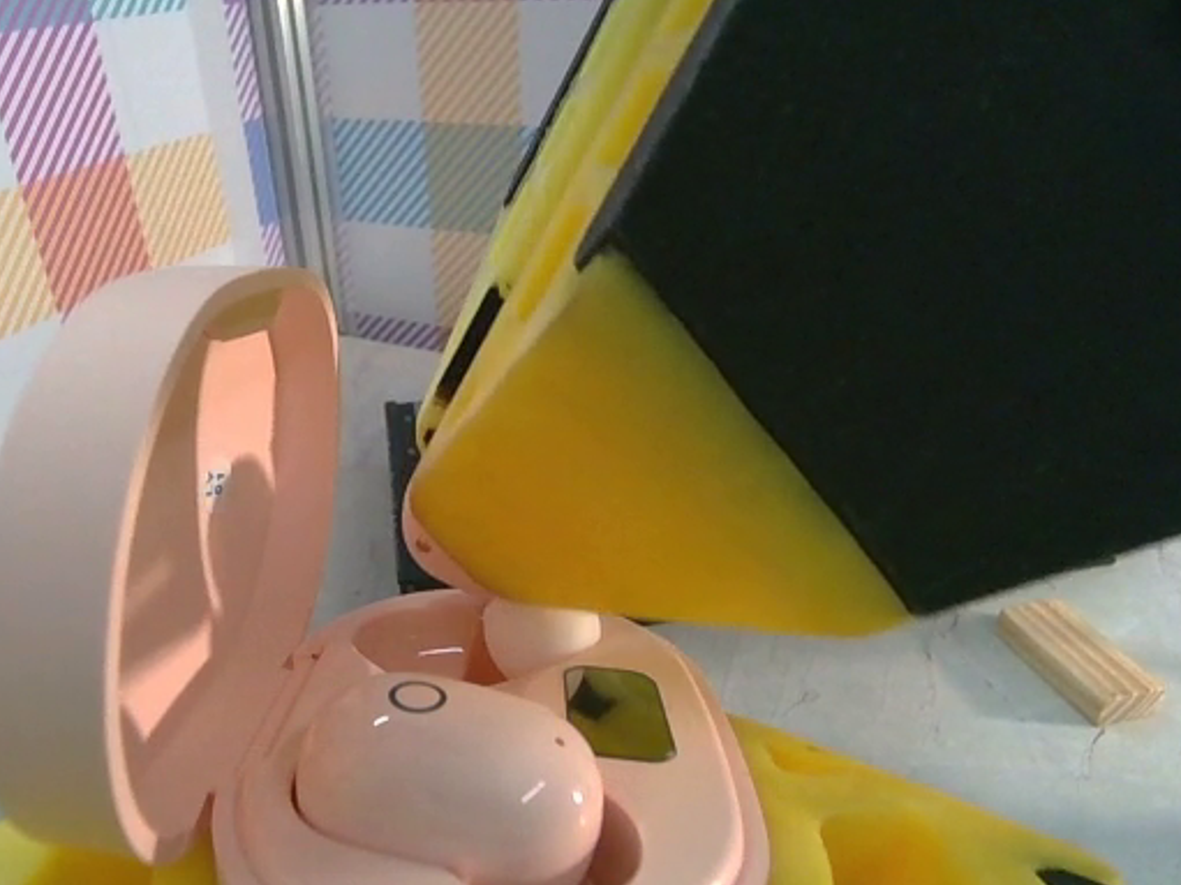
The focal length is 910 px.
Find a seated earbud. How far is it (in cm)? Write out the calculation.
Pixel: (442, 784)
Edge pixels: (309, 726), (599, 830)
Span in the image = sqrt((599 - 309)^2 + (830 - 726)^2) = 308 px
Real span ≈ 2.0 cm
Distance = focal length * real span / span in the image = 910 * 2.0 / 308 = 5.9 cm
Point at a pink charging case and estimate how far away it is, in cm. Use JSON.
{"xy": [685, 849], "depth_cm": 5.7}
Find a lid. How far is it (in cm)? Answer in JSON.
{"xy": [153, 548], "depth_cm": 7.2}
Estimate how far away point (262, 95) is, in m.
0.75
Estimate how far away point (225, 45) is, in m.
0.71
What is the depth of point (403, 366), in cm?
70.3
